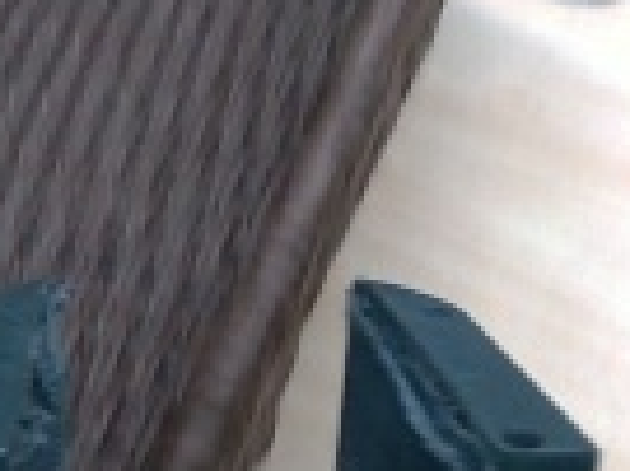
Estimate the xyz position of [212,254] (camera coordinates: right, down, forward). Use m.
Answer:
(-0.030, 0.005, 0.288)

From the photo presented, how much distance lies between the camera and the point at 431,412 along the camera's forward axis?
0.282ft

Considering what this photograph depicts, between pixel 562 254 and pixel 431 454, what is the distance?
0.799 ft

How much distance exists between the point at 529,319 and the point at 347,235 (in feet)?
0.184

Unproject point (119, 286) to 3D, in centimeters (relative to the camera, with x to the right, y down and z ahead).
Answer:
(-5.4, 1.4, 27.4)

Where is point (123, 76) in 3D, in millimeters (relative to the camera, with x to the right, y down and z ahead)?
(-64, -53, 336)

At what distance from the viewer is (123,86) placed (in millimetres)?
333

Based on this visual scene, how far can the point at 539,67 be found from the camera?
381mm

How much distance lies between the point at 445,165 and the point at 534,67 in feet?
0.213

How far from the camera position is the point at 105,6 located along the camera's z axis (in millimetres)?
360

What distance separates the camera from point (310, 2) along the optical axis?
1.238 ft

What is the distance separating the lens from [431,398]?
0.284ft

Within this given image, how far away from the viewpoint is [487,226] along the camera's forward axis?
0.322 meters

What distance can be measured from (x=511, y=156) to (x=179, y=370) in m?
0.141

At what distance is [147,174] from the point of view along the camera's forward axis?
30.6cm

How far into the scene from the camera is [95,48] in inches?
13.52
